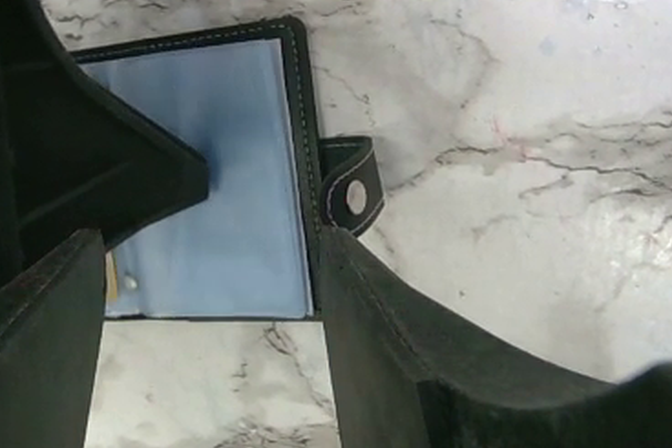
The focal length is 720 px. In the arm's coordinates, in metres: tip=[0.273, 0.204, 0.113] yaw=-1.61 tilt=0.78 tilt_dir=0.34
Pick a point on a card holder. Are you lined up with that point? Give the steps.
Card holder: pixel (336, 174)
Where the gripper would land, going straight down: (314, 170)
Offset right in the image ≈ 0.012 m
Offset up in the image ≈ 0.003 m
Image right, in the arm's axes = (cos(yaw), sin(yaw)) = (cos(-1.61), sin(-1.61)) = (-0.039, -0.999)
Image up, in the arm's axes = (-sin(yaw), cos(yaw)) = (0.999, -0.039)
Move = offset right · image right + offset up · image up = 0.012 · (-0.039, -0.999) + 0.003 · (0.999, -0.039) = (0.003, -0.012) m
Target = tip + move = (0.273, 0.204) + (0.003, -0.012) = (0.276, 0.192) m
Distance to move = √(0.003² + (-0.012)²) = 0.012 m
Lined up (within 0.02 m)? 0.012 < 0.02, so yes
